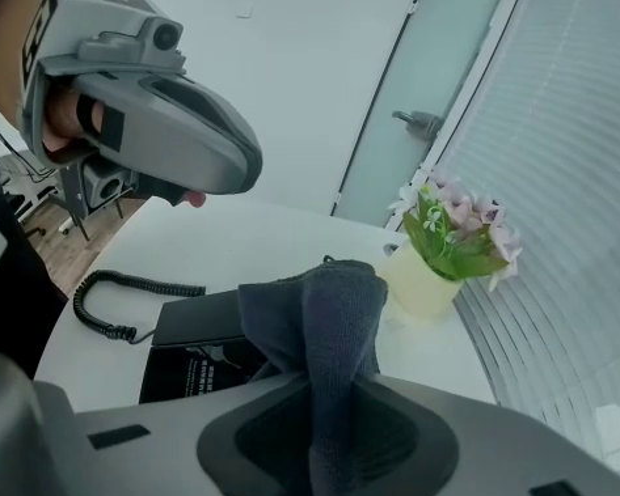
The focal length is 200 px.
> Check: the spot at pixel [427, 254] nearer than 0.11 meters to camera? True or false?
False.
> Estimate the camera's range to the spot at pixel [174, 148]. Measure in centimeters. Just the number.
8.0
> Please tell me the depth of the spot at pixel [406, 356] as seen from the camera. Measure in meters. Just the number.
0.223
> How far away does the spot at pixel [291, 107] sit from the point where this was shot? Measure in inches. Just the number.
45.3
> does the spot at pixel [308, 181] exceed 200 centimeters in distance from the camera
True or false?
False.
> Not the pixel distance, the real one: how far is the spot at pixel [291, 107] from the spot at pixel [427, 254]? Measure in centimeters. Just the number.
130.2
